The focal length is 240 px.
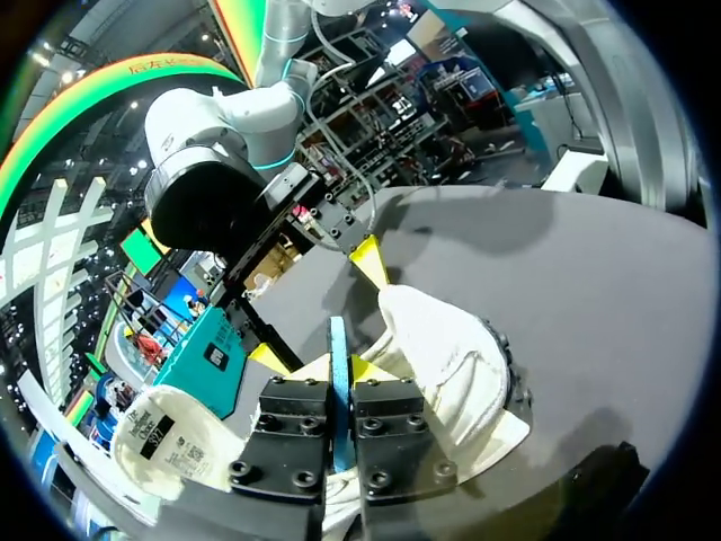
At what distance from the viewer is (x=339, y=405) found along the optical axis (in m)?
0.086

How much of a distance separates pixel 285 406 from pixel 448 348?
6.5 centimetres

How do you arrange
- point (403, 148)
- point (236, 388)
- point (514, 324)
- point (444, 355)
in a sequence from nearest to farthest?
1. point (444, 355)
2. point (514, 324)
3. point (236, 388)
4. point (403, 148)

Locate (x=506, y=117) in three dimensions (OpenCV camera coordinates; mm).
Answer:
(2394, -2358, 2556)

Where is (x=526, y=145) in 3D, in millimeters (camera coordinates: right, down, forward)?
(1879, -1333, 1794)

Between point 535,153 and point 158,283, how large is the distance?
8.151m

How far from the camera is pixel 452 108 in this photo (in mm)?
3314

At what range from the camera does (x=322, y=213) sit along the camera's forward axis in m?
0.153

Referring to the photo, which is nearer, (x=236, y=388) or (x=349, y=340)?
(x=349, y=340)

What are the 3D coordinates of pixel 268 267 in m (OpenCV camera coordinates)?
(-1.149, -0.028, 3.153)

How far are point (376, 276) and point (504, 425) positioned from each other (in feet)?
0.383

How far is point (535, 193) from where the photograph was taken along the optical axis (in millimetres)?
243

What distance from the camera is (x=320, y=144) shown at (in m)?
2.019

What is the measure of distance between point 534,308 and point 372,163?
2308 mm

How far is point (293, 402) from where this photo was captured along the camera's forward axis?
0.072 m

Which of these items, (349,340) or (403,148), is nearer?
(349,340)

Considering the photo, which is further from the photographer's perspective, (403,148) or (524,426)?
(403,148)

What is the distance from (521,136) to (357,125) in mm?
1992

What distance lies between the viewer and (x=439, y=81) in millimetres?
3172

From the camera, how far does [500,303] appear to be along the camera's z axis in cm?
18.5

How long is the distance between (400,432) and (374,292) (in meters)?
0.293

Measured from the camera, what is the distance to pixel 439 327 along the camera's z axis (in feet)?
0.296

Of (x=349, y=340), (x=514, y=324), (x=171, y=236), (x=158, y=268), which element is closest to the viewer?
(x=171, y=236)
